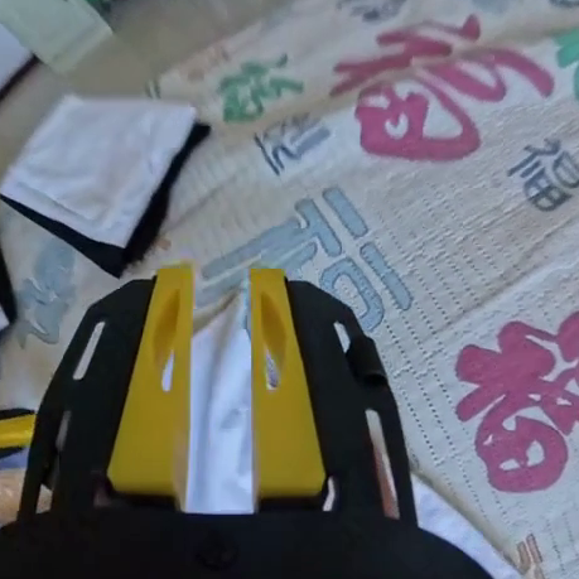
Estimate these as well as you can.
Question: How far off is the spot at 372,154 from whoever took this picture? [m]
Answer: 0.382 m

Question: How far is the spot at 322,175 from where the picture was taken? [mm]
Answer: 394 mm

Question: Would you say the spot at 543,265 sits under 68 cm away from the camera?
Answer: yep

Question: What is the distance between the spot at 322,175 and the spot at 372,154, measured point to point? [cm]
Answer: 6.3 cm

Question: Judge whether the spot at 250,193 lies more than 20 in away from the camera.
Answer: nope

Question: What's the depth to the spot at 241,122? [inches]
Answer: 19.5 in

